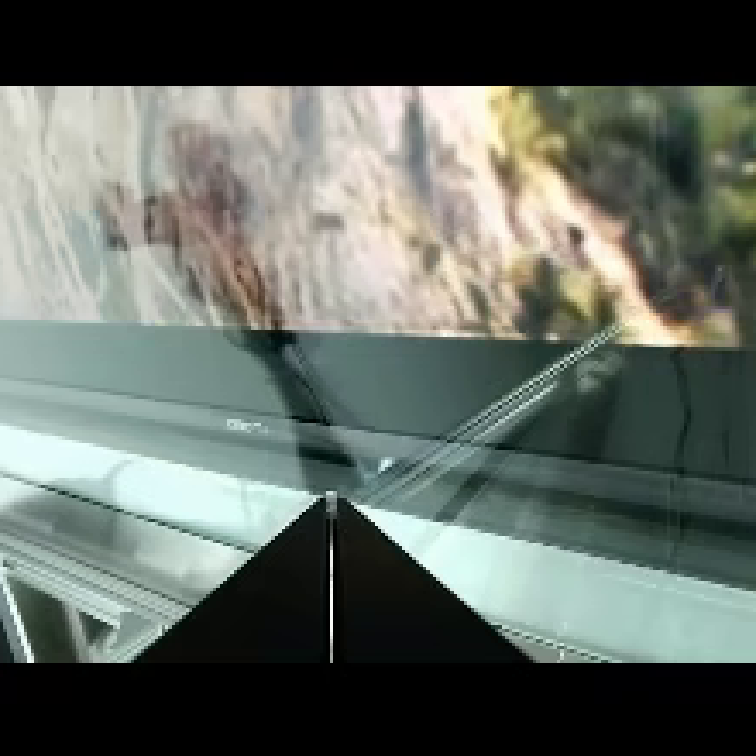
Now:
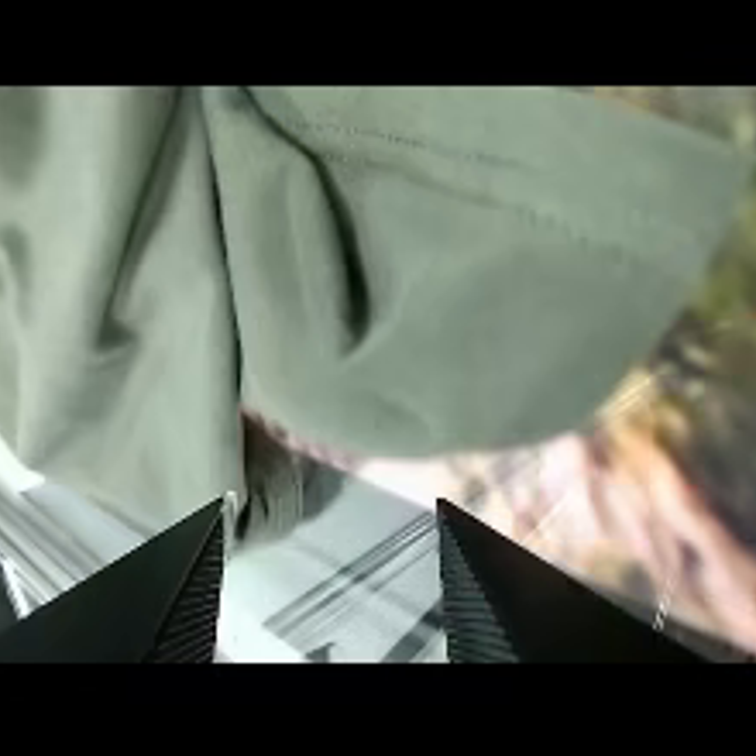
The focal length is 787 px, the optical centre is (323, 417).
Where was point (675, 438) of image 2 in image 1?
[559, 155]
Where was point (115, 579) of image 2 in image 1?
on the gripper
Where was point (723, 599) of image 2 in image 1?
[598, 258]
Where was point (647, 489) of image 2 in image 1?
[547, 199]
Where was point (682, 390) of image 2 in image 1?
[560, 120]
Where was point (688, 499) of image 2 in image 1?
[571, 195]
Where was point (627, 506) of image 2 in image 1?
[536, 217]
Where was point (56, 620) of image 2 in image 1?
on the gripper
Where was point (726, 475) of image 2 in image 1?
[590, 168]
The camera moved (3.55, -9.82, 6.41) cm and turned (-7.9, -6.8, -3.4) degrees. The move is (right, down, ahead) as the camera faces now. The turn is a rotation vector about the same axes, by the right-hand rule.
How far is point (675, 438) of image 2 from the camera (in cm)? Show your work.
Match in image 1: (559, 155)
Lens distortion: small
Without the rotation = (559, 155) rotated by (7.9, 6.8, 3.4) degrees = (703, 31)
Disparity in y = 31 - 438 = -407 px
Pixels from centre = 31 - 417 = -386 px
Depth = (focal length * move down - pixels from centre * move ahead) / disparity = (787 * (-9.82) - (-386) * 6.41) / (-407) = (-7728.34 - (-2474.26)) / (-407) = -5254.08 / (-407) = 12.9 cm
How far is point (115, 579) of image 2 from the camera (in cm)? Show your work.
Match in image 1: it moves with the camera, so can't triangulate
Depth: about 14.7 cm
